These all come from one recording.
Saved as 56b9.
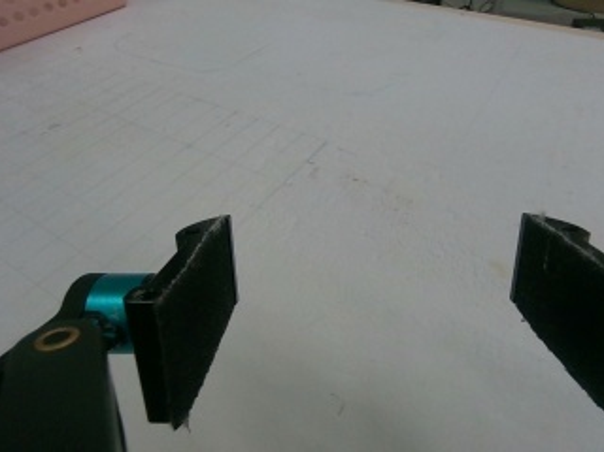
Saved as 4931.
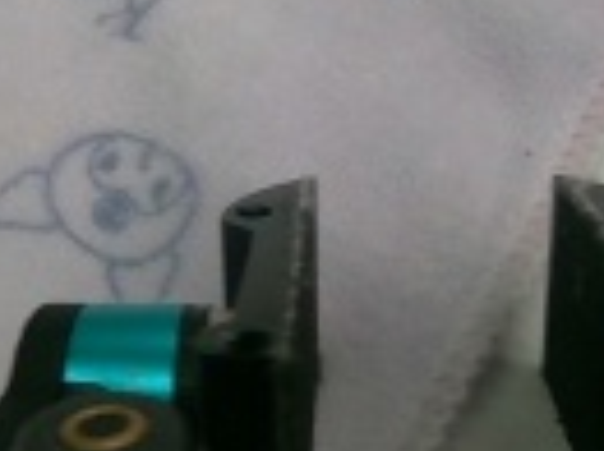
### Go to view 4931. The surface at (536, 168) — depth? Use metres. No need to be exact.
0.11

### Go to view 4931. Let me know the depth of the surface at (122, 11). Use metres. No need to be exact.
0.14

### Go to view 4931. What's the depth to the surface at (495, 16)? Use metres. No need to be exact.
0.14

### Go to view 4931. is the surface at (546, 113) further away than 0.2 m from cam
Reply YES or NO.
NO.

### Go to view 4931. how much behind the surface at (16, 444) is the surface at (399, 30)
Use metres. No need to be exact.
0.06

